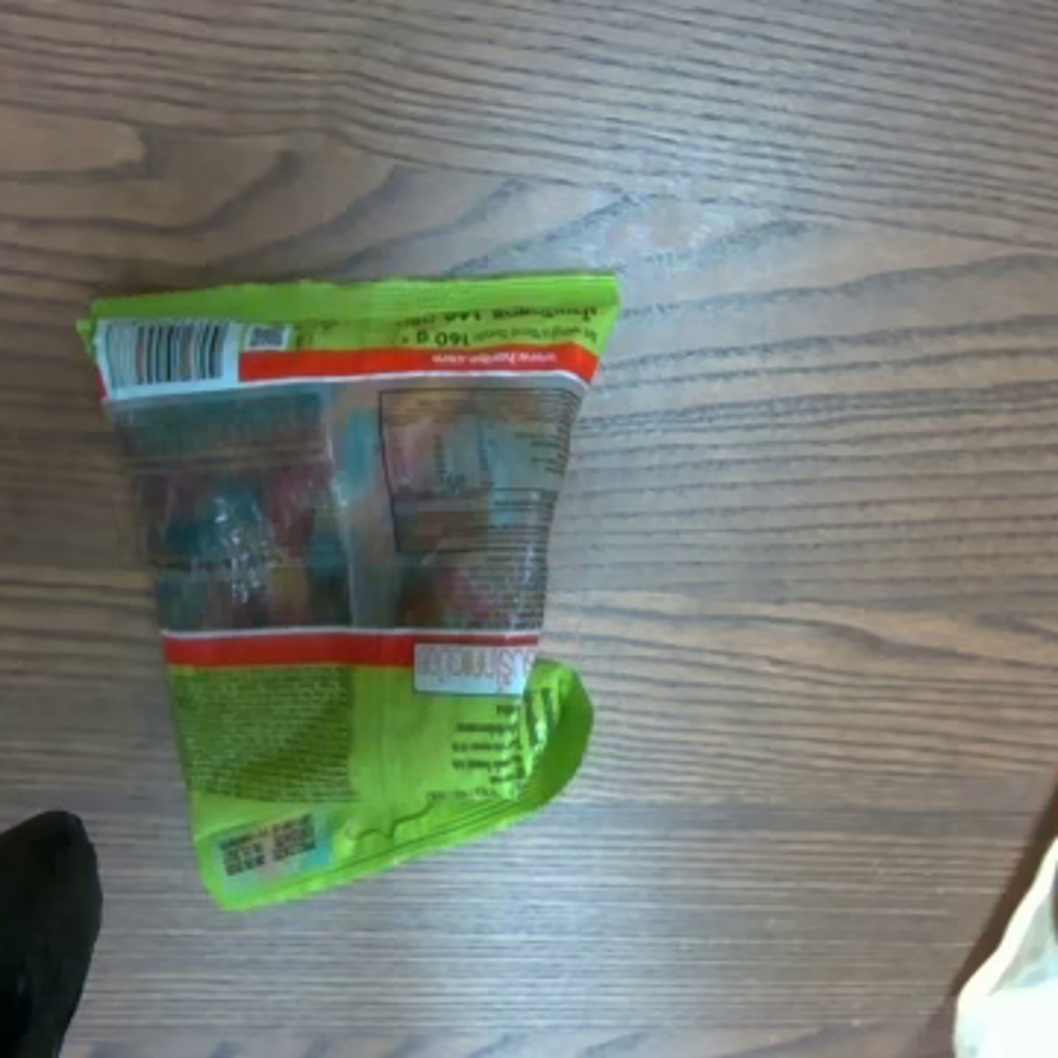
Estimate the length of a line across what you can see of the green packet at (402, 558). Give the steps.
True span ~ 15.4 cm
Opposite edges: (342, 286), (465, 839)
Apparent span = sqrt((465 - 342)**2 + (839 - 286)**2) = 567 px
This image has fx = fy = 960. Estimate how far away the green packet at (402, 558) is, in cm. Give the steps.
Distance from the camera = focal length * true span / apparent span = 960 * 15.4 / 567 = 26.1 cm
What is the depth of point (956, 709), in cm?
33.4
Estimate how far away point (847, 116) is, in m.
0.282
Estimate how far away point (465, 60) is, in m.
0.262
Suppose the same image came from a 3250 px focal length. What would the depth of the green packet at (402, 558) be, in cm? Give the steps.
Distance from the camera = focal length * true span / apparent span = 3250 * 15.4 / 567 = 88.3 cm
